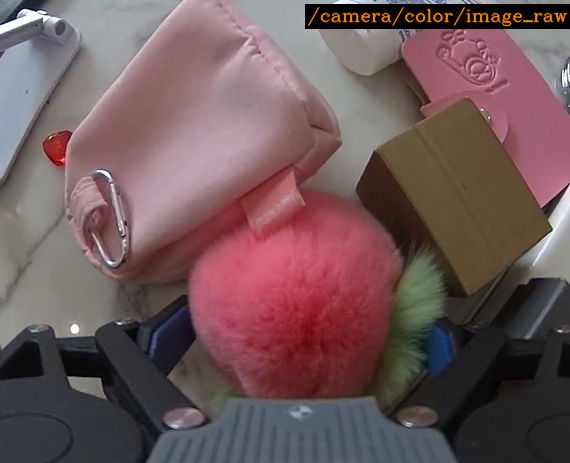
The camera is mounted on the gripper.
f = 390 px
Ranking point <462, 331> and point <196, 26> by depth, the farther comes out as point <196, 26>.
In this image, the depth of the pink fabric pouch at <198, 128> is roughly 127 mm.
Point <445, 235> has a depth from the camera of 108 mm.
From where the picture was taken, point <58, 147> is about 184 mm away.
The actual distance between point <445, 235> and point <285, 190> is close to 49 mm.
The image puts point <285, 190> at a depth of 117 mm.
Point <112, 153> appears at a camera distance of 141 mm.
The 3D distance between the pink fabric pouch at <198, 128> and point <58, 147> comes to 109 mm.
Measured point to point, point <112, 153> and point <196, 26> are 57 mm apart.
